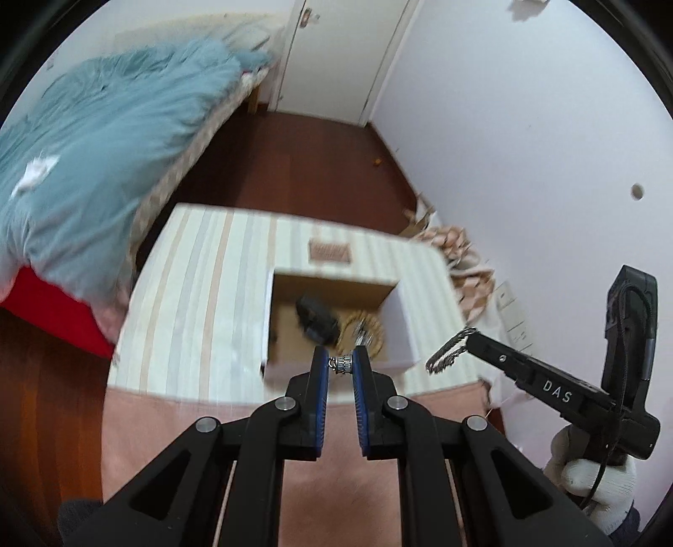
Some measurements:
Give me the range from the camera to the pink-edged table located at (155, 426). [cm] 21.7
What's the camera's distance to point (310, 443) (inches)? 2.4
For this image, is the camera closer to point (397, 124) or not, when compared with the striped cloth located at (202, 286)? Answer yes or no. no
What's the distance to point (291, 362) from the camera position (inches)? 12.7
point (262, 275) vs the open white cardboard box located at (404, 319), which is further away point (262, 275)
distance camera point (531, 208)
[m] 0.696
